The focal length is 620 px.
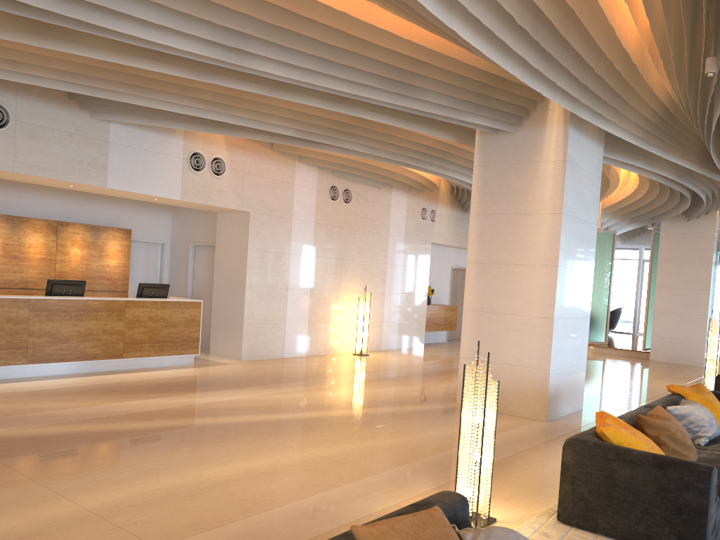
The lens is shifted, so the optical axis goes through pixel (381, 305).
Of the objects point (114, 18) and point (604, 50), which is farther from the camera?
point (604, 50)

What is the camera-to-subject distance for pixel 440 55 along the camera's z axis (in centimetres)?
652

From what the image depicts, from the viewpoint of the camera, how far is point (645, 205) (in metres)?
15.2

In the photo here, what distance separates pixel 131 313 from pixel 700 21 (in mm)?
8416

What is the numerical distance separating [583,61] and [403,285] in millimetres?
8739

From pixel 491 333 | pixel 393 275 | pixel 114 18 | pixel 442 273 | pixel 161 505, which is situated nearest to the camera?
pixel 161 505

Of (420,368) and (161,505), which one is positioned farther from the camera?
(420,368)

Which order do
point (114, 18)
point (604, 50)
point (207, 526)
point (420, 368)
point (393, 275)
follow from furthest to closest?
point (393, 275) > point (420, 368) > point (604, 50) > point (114, 18) > point (207, 526)

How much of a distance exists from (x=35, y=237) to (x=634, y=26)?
921 centimetres

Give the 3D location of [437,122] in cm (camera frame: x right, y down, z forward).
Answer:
(73, -239, 812)

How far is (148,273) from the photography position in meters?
12.3

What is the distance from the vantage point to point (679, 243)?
15445 millimetres

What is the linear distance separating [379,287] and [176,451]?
890 cm

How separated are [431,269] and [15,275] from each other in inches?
380

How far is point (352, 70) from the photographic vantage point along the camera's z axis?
20.9 ft

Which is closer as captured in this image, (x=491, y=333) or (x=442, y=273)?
(x=491, y=333)

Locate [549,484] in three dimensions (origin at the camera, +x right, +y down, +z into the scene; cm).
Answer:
(136, 145, 506)

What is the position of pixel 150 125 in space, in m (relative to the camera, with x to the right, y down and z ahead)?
(-3.41, -2.66, 9.18)

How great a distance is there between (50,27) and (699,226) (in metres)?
14.4

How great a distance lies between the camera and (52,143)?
26.6 feet

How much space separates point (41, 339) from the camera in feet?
26.9

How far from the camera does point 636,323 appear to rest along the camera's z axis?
23261 mm

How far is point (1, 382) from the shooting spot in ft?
25.1
